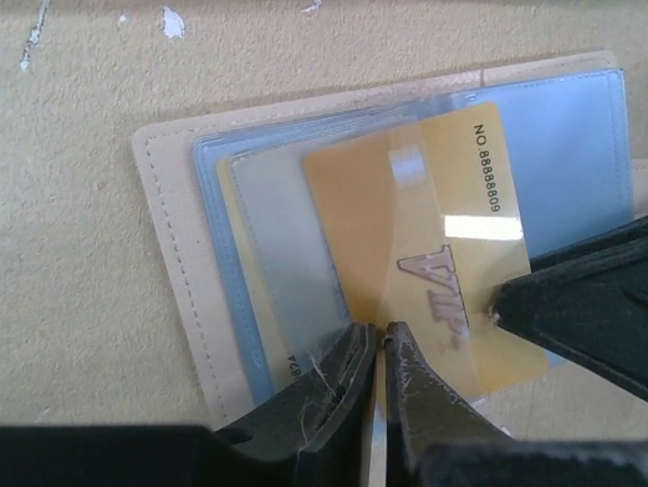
(1) Find the depth of pixel 333,197. Answer in meters. Leave out the unit.
Solution: 0.147
(2) Along the viewing direction, how far away is pixel 501,8? Answer in meters. Leave out the unit.
Solution: 0.164
(3) depth of pixel 239,135
Answer in meters. Leave out the unit.
Solution: 0.143
(4) Depth check: which is nearer the camera, pixel 585,321 or pixel 331,455?
Solution: pixel 331,455
(5) Looking at this photo, what's the depth of pixel 188,309? Answer in meters. Leave out the unit.
Solution: 0.145
